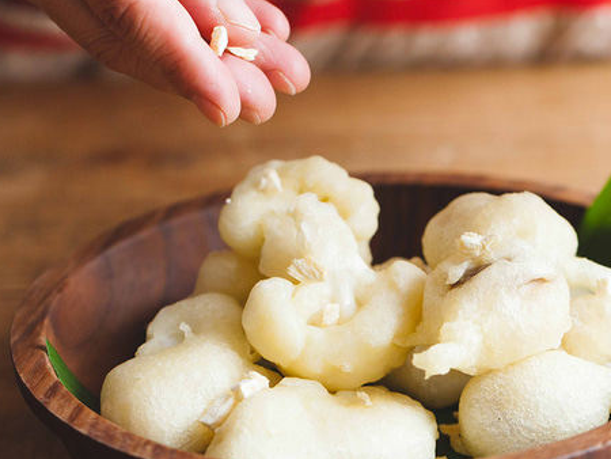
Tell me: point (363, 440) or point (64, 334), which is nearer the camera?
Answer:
Point (363, 440).
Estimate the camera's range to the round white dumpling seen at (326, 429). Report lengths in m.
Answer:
Approx. 0.407 meters.
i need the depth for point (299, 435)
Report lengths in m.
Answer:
Approx. 0.405 meters.
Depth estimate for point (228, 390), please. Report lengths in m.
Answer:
Approx. 0.425 meters.
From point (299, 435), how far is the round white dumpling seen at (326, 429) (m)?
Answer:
Approx. 0.008 meters.
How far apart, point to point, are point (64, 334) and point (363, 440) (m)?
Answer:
Approx. 0.111 meters.
